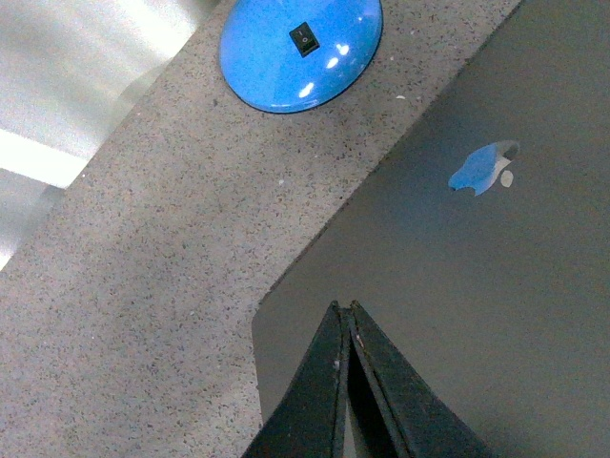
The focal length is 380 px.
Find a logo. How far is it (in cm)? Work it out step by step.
Position in the image: (483, 172)
Endpoints: (479, 149), (489, 187)
Size in pixels = √((489 − 479)² + (187 − 149)²) = 39 px
True size ≈ 2.6 cm
Depth = focal length × true size / size in pixels = 380 × 2.6 / 39 = 25.3 cm
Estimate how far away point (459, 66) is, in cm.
26.7
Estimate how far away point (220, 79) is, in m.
0.34
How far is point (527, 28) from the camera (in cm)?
25.1
